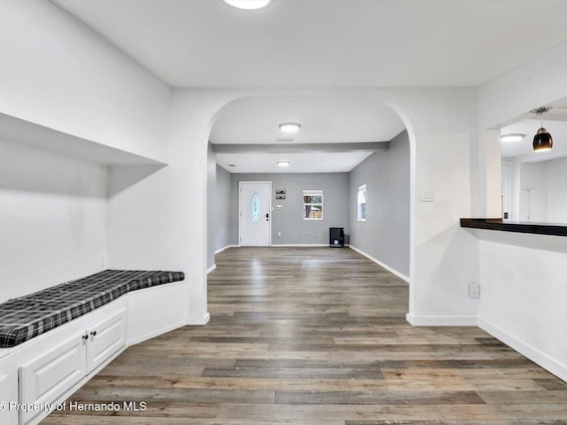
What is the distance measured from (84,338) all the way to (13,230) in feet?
2.73

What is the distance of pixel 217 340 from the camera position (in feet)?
7.84

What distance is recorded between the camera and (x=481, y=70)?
2320 mm

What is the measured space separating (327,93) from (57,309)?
262 centimetres

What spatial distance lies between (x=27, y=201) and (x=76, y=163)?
1.71 ft

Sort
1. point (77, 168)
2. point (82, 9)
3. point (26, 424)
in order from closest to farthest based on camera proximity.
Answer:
point (26, 424)
point (82, 9)
point (77, 168)

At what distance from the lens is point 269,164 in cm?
738

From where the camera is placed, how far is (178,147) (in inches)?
105

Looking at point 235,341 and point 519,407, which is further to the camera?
point 235,341

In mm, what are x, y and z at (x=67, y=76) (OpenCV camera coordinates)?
(-1239, -783, 1655)

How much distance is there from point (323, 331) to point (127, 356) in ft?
5.18

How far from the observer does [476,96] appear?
2.64 metres

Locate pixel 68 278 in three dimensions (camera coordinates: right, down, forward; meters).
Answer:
(-1.69, 0.52, 2.27)

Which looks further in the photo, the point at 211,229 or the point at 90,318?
the point at 211,229

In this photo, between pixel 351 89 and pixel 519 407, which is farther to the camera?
pixel 351 89

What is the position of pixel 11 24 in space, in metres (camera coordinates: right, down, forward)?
(-1.28, -0.89, 1.36)

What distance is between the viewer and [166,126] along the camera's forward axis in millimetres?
2645

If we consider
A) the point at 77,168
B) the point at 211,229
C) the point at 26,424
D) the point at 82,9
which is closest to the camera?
the point at 26,424

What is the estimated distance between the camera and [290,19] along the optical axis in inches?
68.1

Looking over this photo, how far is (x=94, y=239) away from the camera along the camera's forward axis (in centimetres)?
252

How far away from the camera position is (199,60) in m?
2.21

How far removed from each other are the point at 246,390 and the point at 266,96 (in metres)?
2.43

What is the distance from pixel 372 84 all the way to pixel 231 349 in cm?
260
